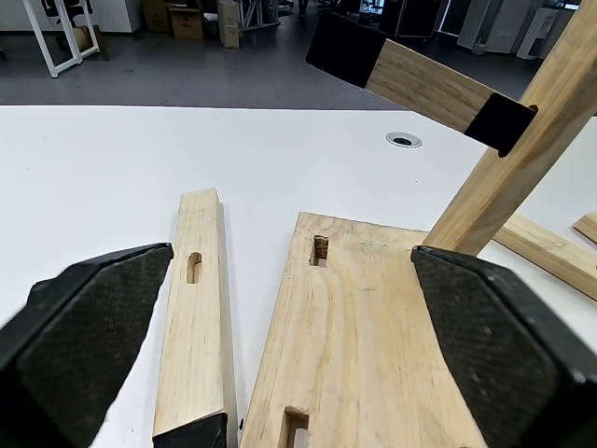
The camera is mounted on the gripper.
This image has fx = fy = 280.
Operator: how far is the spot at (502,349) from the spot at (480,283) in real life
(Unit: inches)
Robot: 0.6 in
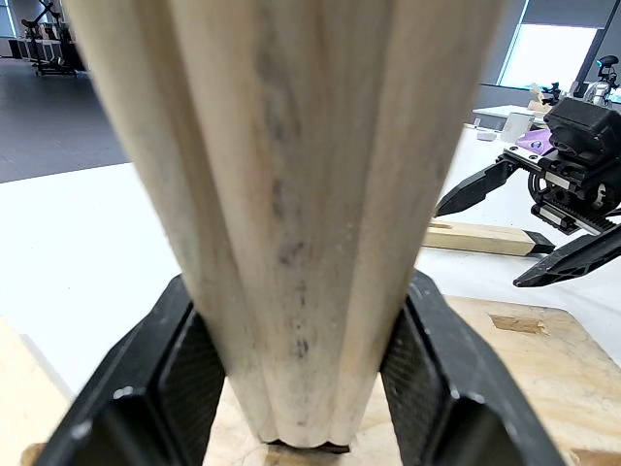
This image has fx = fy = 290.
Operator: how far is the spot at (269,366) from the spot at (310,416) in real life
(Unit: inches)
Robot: 0.8 in
